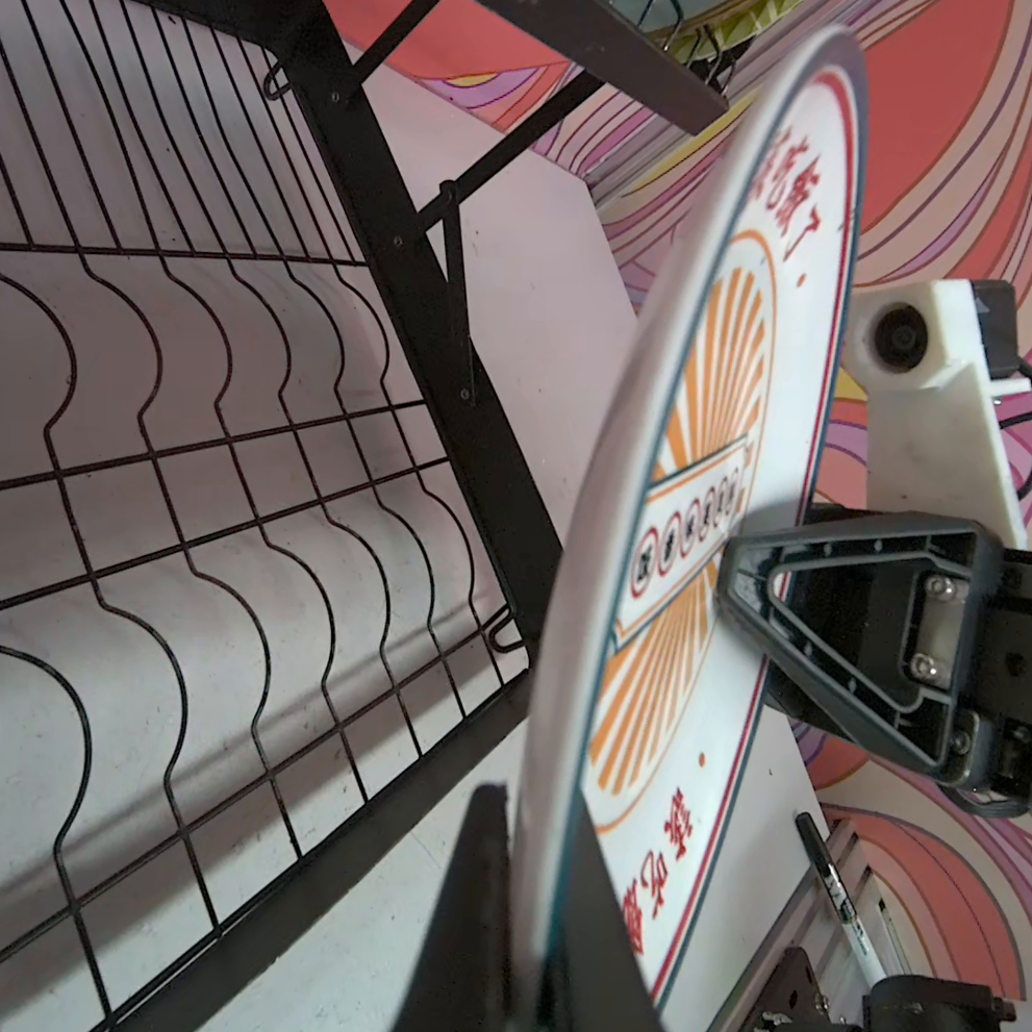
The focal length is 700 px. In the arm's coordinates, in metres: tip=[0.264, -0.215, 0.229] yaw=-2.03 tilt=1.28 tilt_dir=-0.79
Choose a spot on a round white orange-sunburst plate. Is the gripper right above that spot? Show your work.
Round white orange-sunburst plate: at (669, 723)
Going straight down, the gripper lands at: (15, 937)
Offset right in the image ≈ 0.064 m
Offset up in the image ≈ 0.031 m
Image right, in the arm's axes = (cos(yaw), sin(yaw)) = (cos(-2.03), sin(-2.03)) = (-0.443, -0.896)
Image up, in the arm's axes = (-sin(yaw), cos(yaw)) = (0.896, -0.443)
Move = offset right · image right + offset up · image up = 0.064 · (-0.443, -0.896) + 0.031 · (0.896, -0.443) = (-0.001, -0.071) m
Goal = tip + move = (0.264, -0.215) + (-0.001, -0.071) = (0.263, -0.286) m
Distance to move = √((-0.001)² + (-0.071)²) = 0.071 m
Lined up (within 0.02 m)? 0.071 ≥ 0.02, so no
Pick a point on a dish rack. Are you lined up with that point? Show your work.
Dish rack: at (182, 550)
Going straight down, the gripper lands at: (15, 937)
Offset right in the image ≈ 0.012 m
Offset up in the image ≈ 0.118 m
Image right, in the arm's axes = (cos(yaw), sin(yaw)) = (cos(-2.03), sin(-2.03)) = (-0.443, -0.896)
Image up, in the arm's axes = (-sin(yaw), cos(yaw)) = (0.896, -0.443)
Move = offset right · image right + offset up · image up = 0.012 · (-0.443, -0.896) + 0.118 · (0.896, -0.443) = (0.100, -0.063) m
Goal = tip + move = (0.264, -0.215) + (0.100, -0.063) = (0.364, -0.278) m
Distance to move = √(0.100² + (-0.063)²) = 0.118 m
Lined up (within 0.02 m)? 0.118 ≥ 0.02, so no
